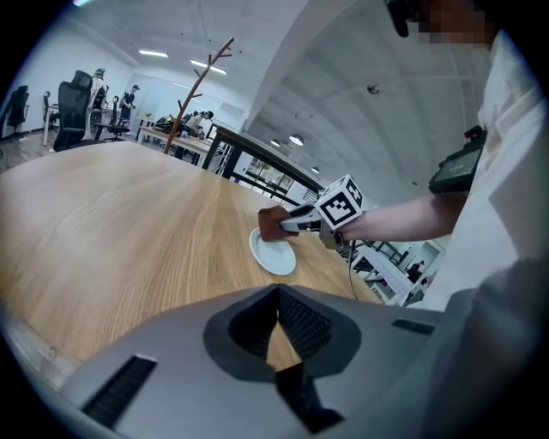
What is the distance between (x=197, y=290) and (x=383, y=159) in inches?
219.19

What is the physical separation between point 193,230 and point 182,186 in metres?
0.219

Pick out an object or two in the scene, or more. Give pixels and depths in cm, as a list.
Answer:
- plate [273,255]: 30.6 cm
- cloth [273,225]: 32.4 cm

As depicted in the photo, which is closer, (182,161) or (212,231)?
(212,231)

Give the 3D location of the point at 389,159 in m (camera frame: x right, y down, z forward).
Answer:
(3.855, -2.053, 3.269)

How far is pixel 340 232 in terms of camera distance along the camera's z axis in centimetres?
27.2

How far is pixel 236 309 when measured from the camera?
0.063 m

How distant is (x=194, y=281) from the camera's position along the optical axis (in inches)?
5.95

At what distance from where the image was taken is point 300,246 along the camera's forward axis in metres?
0.442

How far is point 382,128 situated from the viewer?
8.101 feet

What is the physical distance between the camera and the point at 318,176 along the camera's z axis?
6.558 m

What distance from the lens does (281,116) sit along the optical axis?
401.1 cm

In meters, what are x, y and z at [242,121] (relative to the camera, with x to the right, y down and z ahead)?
(-1.232, -3.718, 4.105)

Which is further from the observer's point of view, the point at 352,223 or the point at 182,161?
the point at 182,161

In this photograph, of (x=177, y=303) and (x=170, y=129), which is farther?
(x=170, y=129)

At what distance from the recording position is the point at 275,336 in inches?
5.51

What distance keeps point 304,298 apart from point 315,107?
15.330ft

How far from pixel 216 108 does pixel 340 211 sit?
5.767 m
